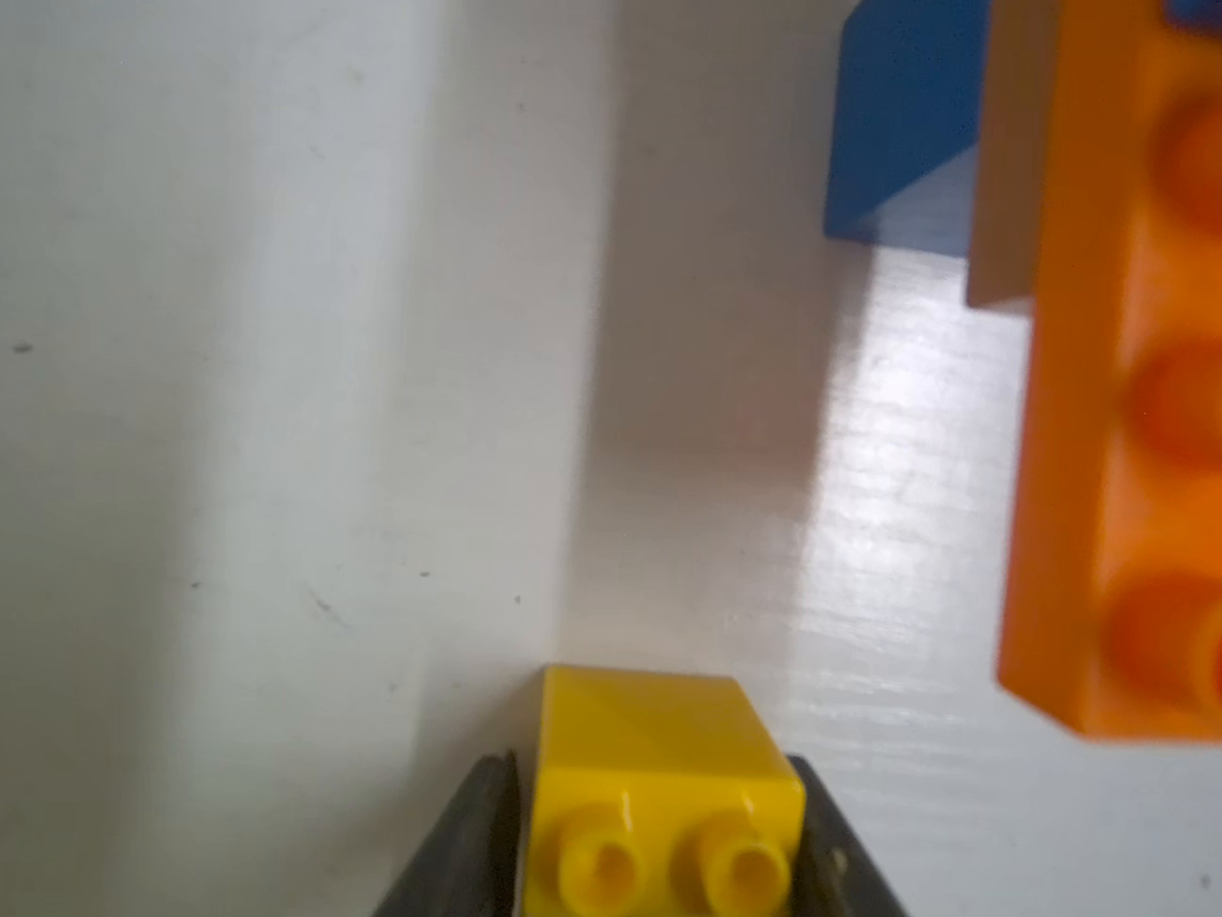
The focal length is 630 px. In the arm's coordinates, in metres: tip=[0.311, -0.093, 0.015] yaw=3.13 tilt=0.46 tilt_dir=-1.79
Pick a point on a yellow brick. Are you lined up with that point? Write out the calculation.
Yellow brick: pixel (669, 792)
Spot straight below the gripper: (646, 788)
Gap right in the picture ≈ 0.000 m
Gap up in the picture ≈ 0.012 m
Picture right, in the arm's axes = (cos(yaw), sin(yaw)) = (cos(3.13), sin(3.13)) = (-1.000, 0.012)
Picture up, in the arm's axes = (-sin(yaw), cos(yaw)) = (-0.012, -1.000)
Move = gap right · picture right + gap up · picture up = 0.000 · (-1.000, 0.012) + 0.012 · (-0.012, -1.000) = (0.000, -0.012) m
Target = tip + move = (0.311, -0.093) + (0.000, -0.012) = (0.311, -0.105) m
Length of the move = √(0.000² + (-0.012)²) = 0.012 m
Lined up (within 0.02 m)? 0.012 < 0.02, so yes
